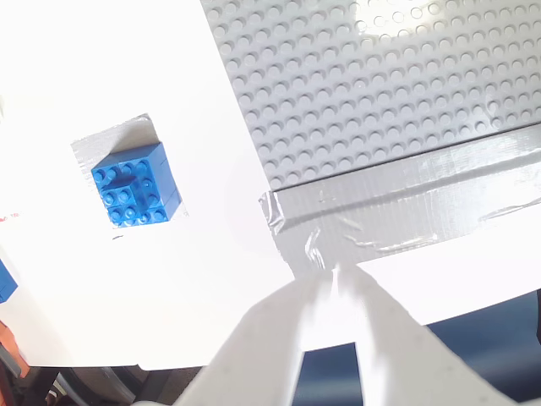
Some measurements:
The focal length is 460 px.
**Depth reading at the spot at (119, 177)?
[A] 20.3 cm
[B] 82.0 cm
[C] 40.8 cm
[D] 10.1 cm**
[A]

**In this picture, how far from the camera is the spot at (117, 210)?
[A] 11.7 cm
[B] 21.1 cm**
[B]

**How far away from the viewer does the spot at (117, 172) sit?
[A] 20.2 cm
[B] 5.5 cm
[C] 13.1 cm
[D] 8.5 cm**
[A]

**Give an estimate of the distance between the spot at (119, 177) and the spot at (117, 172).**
0.2 cm

